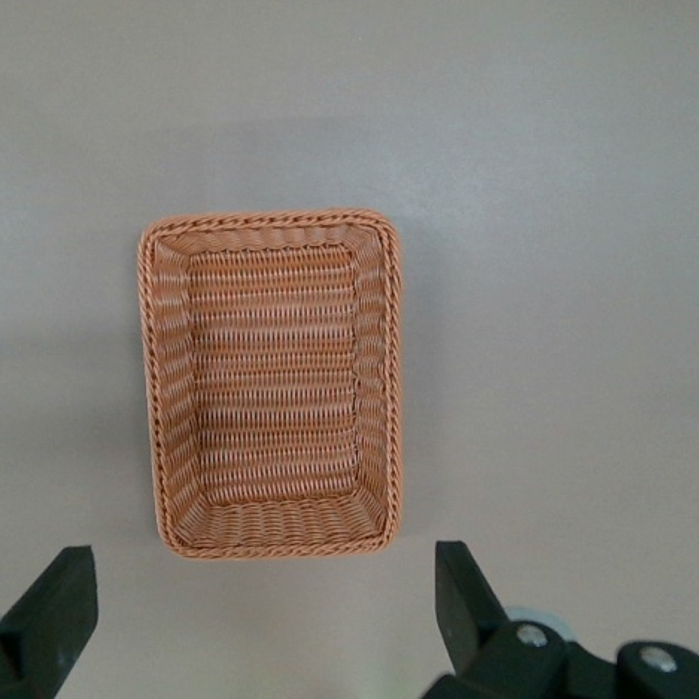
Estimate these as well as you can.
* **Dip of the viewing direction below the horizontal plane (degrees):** 80
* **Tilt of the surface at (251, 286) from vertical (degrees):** 89
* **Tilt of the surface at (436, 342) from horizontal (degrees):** 0
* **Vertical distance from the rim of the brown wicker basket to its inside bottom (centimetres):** 5.5
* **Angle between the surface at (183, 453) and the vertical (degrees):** 24
